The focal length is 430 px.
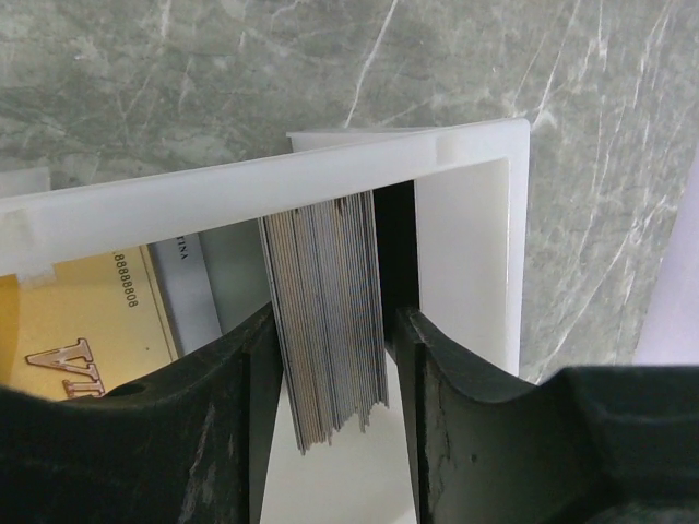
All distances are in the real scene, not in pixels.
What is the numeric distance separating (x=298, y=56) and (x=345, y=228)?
0.255 ft

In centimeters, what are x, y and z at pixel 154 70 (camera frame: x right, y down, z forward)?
(-6.4, -5.9, 13.4)

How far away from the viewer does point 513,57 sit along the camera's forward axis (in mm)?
227

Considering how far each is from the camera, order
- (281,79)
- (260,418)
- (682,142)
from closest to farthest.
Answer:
(260,418)
(281,79)
(682,142)

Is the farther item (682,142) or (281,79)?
(682,142)

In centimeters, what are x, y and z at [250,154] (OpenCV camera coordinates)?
(-3.9, -3.9, 15.8)

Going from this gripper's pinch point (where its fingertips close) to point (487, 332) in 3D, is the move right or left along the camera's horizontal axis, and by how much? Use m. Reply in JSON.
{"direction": "right", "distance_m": 0.047}

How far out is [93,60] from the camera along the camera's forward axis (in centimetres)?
12.5

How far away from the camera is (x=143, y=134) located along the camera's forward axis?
5.38 inches

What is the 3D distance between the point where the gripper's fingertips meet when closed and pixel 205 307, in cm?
5.4

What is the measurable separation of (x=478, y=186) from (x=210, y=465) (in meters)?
0.102

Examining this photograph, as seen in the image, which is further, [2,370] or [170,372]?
[2,370]

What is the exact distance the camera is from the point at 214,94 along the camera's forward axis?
0.479ft

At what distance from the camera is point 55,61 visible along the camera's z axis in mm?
120

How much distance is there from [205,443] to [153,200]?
0.143ft

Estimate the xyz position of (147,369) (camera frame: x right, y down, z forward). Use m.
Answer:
(-0.073, 0.038, 0.148)

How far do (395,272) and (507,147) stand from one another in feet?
0.175

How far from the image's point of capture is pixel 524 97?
0.788 ft

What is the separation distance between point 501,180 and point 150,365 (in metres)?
0.131

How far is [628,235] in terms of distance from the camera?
35.9 centimetres

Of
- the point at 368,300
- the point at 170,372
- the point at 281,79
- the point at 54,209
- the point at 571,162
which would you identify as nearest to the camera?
the point at 54,209

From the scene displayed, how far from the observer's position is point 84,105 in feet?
0.413

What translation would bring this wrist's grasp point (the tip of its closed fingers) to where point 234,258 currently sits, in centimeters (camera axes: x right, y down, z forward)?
(-4.3, -1.7, 1.1)

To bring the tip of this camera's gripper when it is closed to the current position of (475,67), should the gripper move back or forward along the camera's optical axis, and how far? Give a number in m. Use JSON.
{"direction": "forward", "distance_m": 0.063}

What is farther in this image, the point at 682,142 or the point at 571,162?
the point at 682,142

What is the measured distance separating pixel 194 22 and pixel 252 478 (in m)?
0.138

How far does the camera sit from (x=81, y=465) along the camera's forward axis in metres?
0.048
